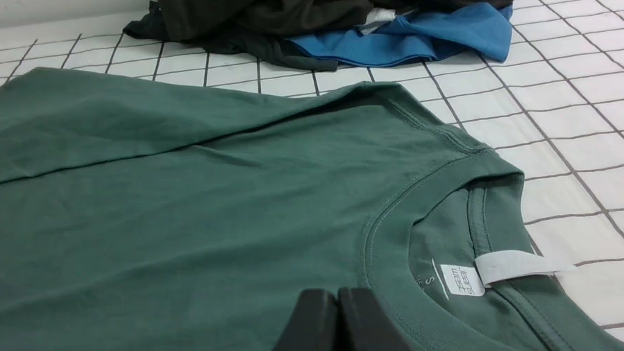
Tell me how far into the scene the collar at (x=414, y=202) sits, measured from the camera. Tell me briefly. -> It's roughly 0.388 m from the lens.
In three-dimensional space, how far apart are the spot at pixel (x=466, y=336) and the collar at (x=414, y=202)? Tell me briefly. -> Roughly 0.111 m.
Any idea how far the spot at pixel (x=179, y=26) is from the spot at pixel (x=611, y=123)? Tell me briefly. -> That's roughly 0.404 m.
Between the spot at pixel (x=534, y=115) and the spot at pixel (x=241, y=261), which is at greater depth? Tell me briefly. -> I think the spot at pixel (x=534, y=115).
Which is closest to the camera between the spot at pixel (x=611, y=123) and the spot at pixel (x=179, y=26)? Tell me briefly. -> Should be the spot at pixel (x=611, y=123).
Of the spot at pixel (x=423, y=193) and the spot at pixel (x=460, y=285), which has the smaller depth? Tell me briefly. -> Going with the spot at pixel (x=460, y=285).
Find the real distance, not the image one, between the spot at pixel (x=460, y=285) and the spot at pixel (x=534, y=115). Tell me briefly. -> Around 0.195 m, point to point.
